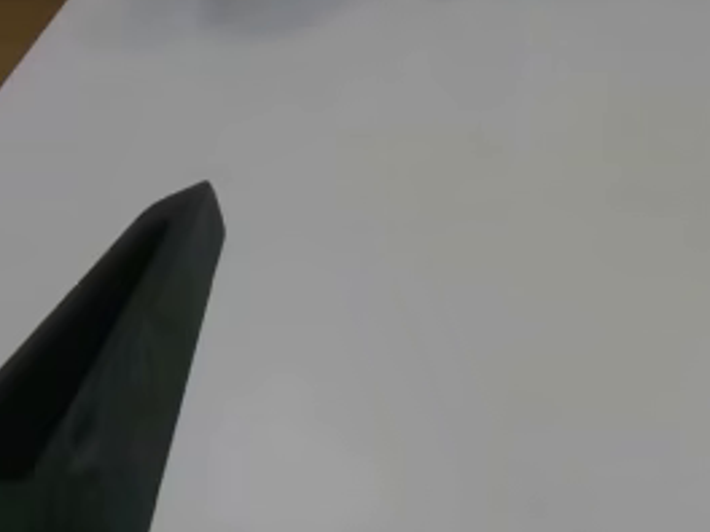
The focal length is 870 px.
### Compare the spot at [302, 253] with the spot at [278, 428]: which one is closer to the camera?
The spot at [278, 428].

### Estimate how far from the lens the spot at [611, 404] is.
0.266 meters.

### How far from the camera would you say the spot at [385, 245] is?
0.336 meters.

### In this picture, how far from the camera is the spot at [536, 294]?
0.304 meters.

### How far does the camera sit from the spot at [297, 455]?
0.273 meters.

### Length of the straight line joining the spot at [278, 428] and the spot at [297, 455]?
0.013 meters.

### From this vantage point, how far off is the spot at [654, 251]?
0.310 meters.

